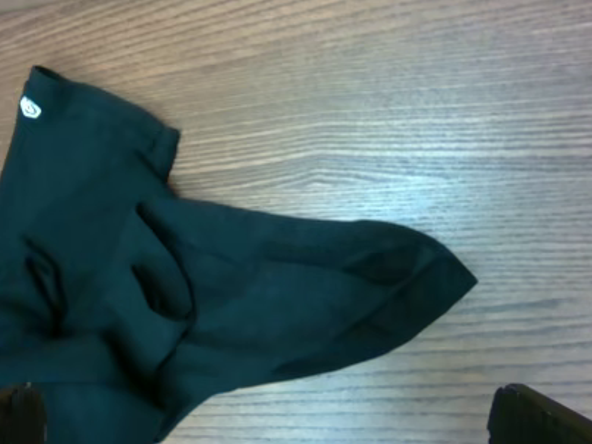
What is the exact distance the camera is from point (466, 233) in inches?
12.54

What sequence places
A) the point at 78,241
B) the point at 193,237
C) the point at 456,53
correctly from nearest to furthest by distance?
the point at 456,53 < the point at 193,237 < the point at 78,241

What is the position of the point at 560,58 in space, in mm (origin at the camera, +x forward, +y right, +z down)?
(314, 167, -104)

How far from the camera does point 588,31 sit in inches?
12.27

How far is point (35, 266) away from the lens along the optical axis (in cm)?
38.1

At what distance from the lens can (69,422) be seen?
0.966 feet

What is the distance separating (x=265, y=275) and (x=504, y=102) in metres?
0.197

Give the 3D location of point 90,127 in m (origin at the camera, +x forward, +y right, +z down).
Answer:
(0.381, -0.168, -0.077)

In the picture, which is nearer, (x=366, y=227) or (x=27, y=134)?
(x=366, y=227)

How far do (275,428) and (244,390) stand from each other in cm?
3.4

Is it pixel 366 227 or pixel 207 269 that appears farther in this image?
pixel 207 269

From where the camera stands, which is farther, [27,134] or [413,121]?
[27,134]

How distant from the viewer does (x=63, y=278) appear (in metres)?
0.380

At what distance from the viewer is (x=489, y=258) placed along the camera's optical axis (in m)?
0.314

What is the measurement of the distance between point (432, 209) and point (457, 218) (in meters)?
0.017

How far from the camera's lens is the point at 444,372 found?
1.033 ft

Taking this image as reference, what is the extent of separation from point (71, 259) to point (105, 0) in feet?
0.720

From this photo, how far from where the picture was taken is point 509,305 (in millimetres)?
309

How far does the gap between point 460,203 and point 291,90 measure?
5.64 inches

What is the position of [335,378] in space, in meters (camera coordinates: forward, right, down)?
(0.330, 0.027, 0.109)

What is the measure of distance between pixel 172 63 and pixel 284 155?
0.121 m

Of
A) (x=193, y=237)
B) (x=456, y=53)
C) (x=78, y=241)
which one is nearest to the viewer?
(x=456, y=53)

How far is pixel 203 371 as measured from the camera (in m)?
0.328
